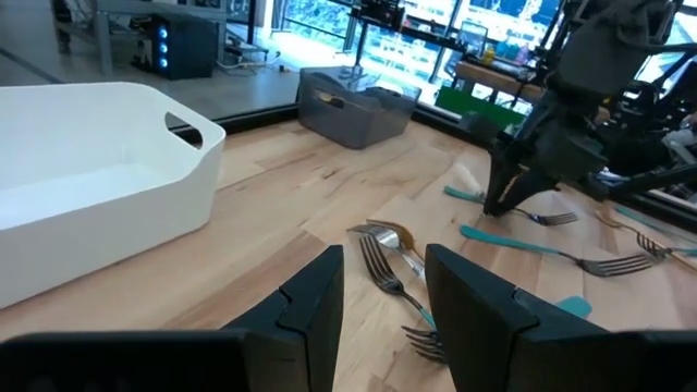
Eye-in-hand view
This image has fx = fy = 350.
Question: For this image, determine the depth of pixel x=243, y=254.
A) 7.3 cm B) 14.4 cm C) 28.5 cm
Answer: C

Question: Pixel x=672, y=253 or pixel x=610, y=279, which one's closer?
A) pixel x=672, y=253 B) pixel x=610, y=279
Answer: B

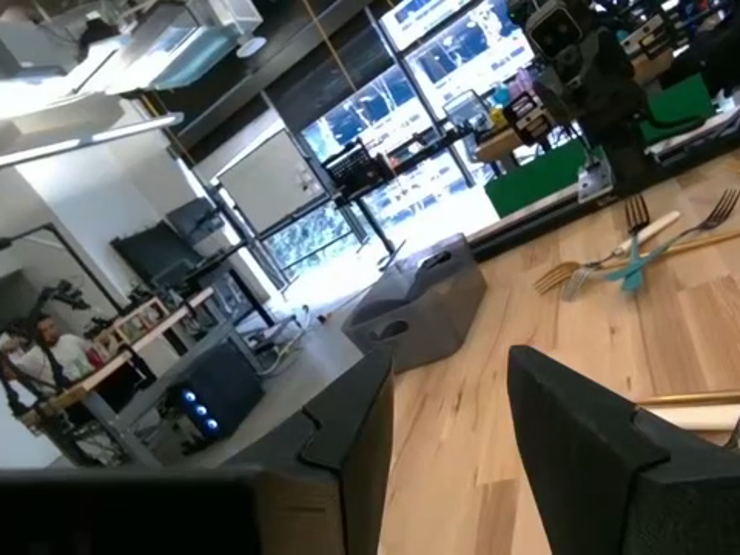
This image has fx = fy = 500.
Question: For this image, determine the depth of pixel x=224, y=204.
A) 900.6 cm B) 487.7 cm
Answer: B

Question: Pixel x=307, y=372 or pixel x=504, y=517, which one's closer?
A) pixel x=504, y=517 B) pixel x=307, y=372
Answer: A

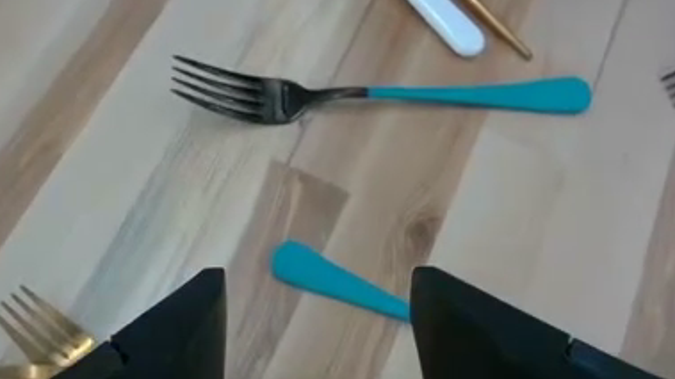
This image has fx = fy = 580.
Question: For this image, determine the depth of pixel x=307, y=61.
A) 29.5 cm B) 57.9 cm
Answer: A

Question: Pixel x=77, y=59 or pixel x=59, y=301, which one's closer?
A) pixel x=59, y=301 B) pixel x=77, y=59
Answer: A

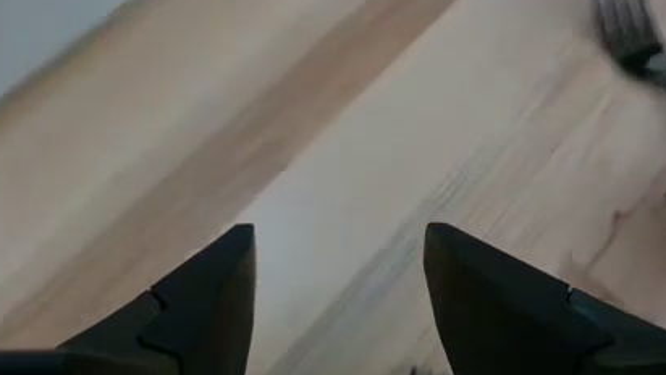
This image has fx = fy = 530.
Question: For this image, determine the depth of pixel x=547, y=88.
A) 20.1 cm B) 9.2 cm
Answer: A

